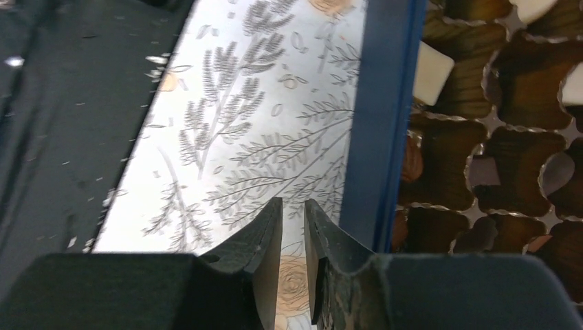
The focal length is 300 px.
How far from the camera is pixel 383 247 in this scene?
12.5 centimetres

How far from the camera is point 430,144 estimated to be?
6.33 inches

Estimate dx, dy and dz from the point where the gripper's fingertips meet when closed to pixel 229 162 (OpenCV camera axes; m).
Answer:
(-0.036, -0.022, 0.019)

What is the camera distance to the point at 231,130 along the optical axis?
0.544 feet

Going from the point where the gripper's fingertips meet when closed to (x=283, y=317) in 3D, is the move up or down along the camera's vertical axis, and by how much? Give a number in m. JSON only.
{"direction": "down", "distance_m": 0.075}

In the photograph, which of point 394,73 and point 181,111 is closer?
point 394,73

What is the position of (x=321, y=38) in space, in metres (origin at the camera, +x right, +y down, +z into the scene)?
(0.015, -0.073, 0.165)

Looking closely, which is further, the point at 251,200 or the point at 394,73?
the point at 251,200

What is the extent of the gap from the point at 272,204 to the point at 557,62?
0.509ft

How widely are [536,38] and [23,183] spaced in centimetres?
26.6

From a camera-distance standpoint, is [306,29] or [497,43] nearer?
[497,43]

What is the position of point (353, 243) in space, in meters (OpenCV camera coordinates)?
(0.017, 0.022, 0.088)

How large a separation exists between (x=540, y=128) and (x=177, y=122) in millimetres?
186

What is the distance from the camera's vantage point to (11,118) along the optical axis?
0.486 feet

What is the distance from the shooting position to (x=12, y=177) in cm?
15.3

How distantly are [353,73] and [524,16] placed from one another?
8.8 centimetres

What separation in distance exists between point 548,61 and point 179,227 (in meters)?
0.212

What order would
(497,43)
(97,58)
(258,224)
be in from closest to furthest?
(258,224) < (497,43) < (97,58)

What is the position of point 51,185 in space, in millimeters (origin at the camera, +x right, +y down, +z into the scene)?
(-129, 9, 156)

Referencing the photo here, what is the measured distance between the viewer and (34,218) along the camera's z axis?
0.157 metres

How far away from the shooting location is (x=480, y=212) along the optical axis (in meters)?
0.137

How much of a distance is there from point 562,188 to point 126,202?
244 millimetres

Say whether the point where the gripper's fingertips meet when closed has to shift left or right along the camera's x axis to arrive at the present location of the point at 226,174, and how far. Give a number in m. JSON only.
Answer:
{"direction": "left", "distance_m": 0.038}

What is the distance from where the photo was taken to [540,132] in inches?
5.70

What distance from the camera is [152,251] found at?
6.89 inches

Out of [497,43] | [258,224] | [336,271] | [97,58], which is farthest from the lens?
[97,58]

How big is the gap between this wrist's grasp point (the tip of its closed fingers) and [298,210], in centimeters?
3.0
